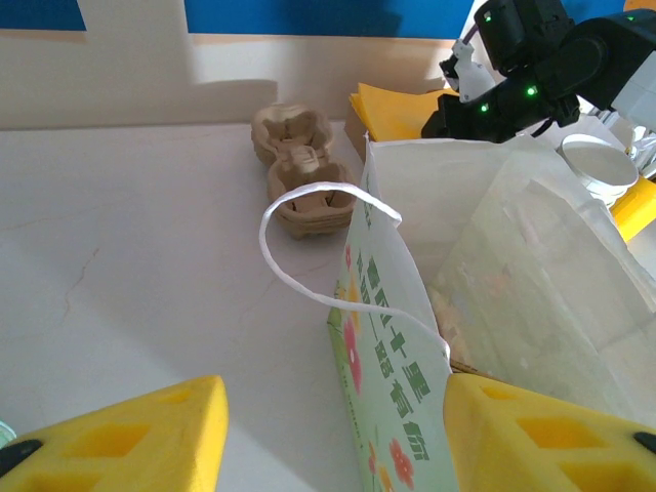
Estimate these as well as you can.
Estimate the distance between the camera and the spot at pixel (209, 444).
approx. 8.2 centimetres
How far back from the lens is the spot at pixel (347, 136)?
approx. 65.8 centimetres
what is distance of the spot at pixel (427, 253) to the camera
approx. 38.2 centimetres
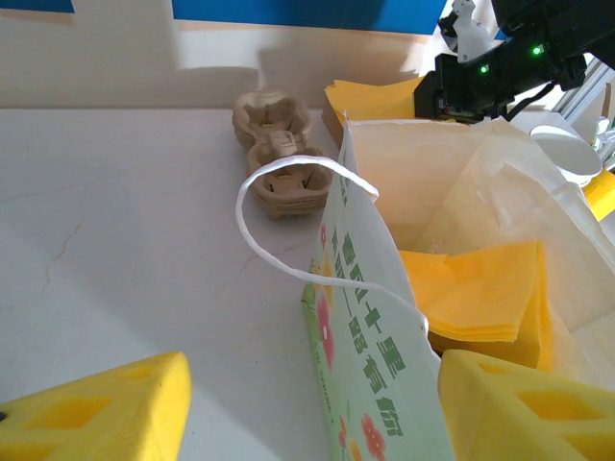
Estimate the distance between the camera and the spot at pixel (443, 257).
approx. 28.0 centimetres
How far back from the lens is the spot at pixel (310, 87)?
approx. 66.5 centimetres
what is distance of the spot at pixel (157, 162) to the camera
approx. 53.1 centimetres
